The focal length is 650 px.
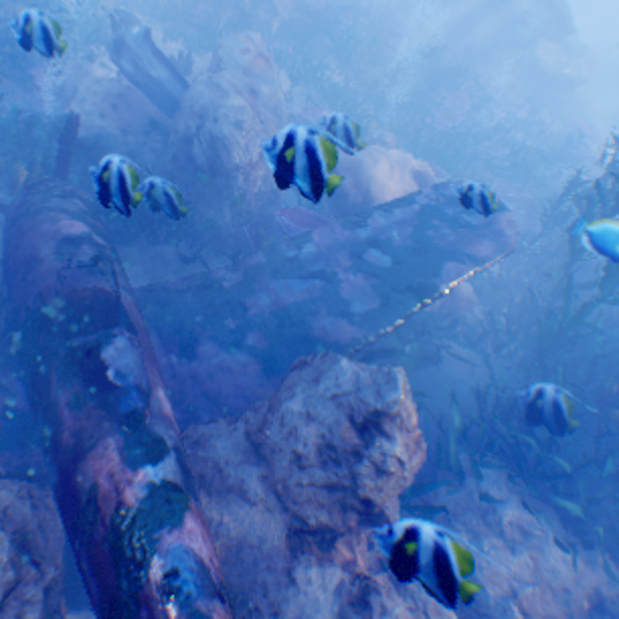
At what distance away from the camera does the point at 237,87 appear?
12.4 metres

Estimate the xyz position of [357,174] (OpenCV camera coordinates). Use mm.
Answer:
(846, -2516, 11667)

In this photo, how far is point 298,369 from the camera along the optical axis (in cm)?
659

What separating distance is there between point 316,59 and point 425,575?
18.3m

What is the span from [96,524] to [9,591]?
940mm

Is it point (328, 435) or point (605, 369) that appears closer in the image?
point (328, 435)

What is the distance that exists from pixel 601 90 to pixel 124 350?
127 ft

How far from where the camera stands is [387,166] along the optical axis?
1200cm

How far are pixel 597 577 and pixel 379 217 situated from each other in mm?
5337

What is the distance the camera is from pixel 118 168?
4997mm

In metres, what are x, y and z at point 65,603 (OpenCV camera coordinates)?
(-2.08, 2.41, 5.80)

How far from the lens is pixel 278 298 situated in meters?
8.94

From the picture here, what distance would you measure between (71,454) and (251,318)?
3656mm

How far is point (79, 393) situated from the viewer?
5.59 metres

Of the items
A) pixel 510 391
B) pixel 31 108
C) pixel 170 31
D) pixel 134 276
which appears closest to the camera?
pixel 134 276

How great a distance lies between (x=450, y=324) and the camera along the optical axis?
1127cm

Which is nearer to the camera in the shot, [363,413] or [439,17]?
[363,413]

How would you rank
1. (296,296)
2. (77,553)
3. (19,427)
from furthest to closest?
(296,296), (19,427), (77,553)

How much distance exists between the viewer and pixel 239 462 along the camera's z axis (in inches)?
247

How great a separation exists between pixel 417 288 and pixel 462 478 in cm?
246

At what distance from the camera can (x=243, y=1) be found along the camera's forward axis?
1840 centimetres

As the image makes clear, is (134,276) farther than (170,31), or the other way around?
(170,31)

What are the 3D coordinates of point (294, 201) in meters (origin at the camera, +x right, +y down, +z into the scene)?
(-0.36, -2.52, 14.41)
